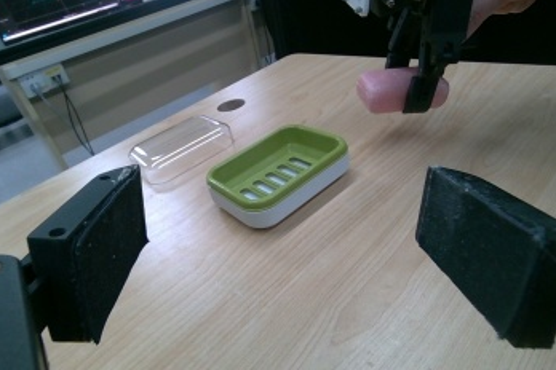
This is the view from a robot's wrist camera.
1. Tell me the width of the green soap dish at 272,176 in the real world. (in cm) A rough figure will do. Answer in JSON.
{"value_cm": 14}
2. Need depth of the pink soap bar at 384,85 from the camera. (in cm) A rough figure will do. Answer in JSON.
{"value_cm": 33}
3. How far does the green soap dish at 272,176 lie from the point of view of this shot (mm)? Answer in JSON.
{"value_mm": 358}
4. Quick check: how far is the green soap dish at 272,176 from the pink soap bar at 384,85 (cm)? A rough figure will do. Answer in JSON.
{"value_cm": 14}
